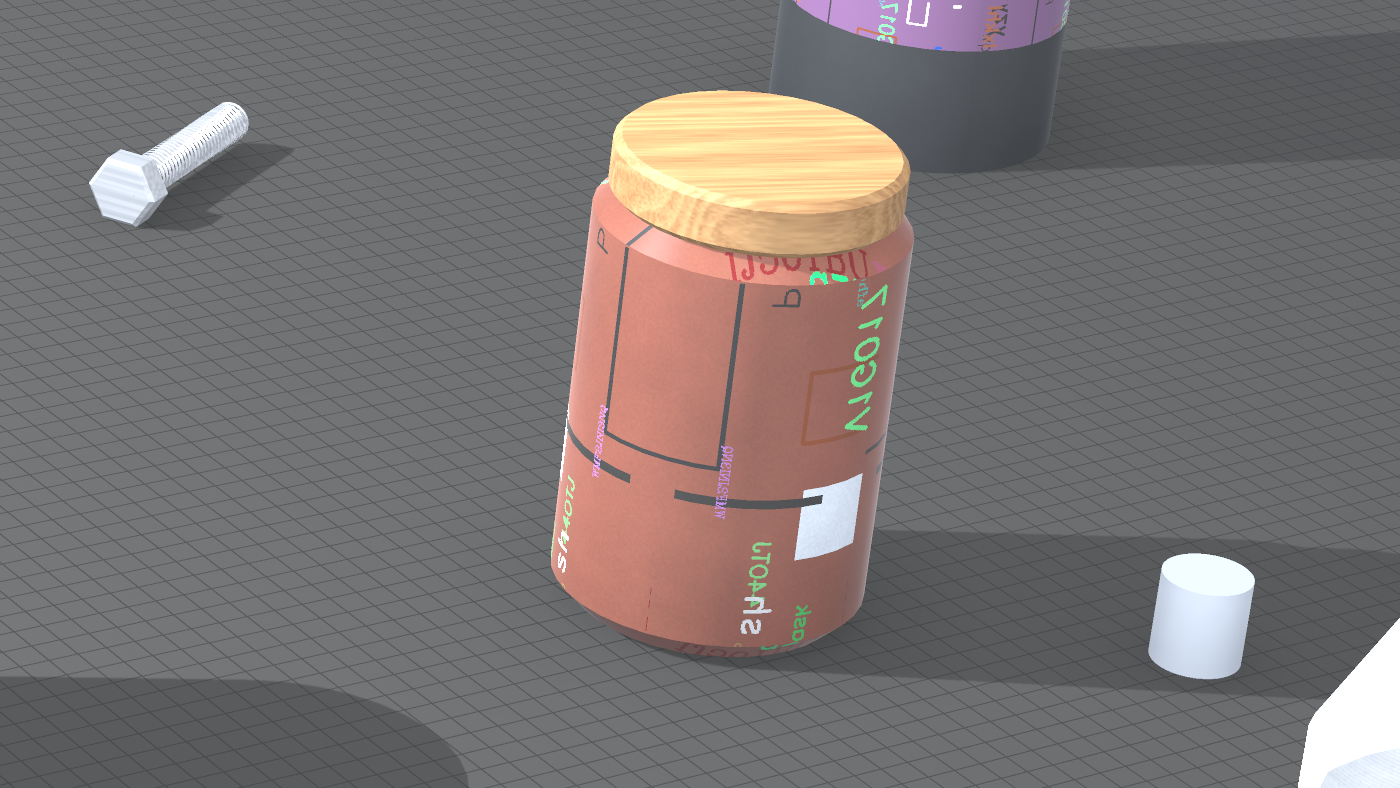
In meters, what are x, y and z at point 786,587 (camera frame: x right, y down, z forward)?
(0.022, 0.049, 1.626)

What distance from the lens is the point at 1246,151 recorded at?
6.535ft

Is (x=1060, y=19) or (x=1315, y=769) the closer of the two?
(x=1315, y=769)

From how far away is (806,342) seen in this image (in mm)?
1596

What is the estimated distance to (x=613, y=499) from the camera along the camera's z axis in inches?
63.88

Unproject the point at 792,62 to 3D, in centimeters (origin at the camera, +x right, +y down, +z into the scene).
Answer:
(2.8, -10.1, 195.6)

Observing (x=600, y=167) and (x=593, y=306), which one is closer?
(x=593, y=306)

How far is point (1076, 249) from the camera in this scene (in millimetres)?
1905

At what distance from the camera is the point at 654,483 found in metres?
1.61

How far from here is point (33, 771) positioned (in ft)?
5.05

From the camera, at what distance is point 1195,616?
1.65m

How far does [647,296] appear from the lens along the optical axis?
159.7 cm

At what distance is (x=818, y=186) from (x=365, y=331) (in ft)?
0.77

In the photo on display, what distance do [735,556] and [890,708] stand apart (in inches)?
2.17

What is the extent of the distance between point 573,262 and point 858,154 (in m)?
0.25

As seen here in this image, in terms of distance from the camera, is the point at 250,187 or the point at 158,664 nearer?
the point at 158,664

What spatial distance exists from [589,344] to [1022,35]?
1.161 feet
